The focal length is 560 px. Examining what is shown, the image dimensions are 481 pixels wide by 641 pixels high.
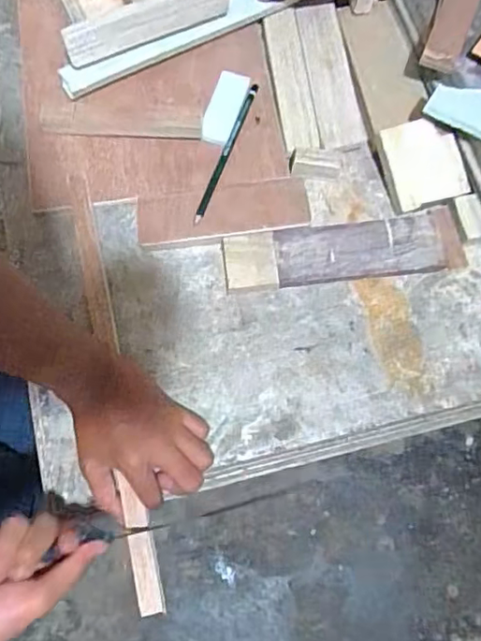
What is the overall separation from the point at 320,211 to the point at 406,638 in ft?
3.29

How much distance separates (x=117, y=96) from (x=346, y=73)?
0.749 feet

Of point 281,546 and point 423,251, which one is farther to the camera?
point 281,546

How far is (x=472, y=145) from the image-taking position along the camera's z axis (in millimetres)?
506

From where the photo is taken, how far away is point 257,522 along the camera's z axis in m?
1.20

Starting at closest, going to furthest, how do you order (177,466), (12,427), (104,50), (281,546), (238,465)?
(177,466), (238,465), (104,50), (12,427), (281,546)

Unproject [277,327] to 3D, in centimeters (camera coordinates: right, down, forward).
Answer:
(3.2, 0.7, 50.1)

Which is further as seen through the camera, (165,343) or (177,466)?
(165,343)

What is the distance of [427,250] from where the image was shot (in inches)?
20.04

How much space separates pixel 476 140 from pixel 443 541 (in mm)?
961

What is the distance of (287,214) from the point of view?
0.51 meters

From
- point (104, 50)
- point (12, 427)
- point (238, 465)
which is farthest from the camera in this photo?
point (12, 427)

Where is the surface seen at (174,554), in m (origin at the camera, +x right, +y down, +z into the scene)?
(-0.142, 0.494, 1.176)

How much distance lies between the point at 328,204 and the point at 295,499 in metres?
0.84

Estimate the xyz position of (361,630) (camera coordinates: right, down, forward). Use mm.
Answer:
(243, 630, 1158)

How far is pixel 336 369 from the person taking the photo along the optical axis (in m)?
0.49

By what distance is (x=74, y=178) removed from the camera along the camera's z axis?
1.658ft

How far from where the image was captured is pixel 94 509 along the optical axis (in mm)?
456

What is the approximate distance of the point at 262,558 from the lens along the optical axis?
119.2 cm

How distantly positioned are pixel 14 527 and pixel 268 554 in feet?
3.04

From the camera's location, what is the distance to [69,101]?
1.771 ft

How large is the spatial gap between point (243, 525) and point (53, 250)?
86.8 cm
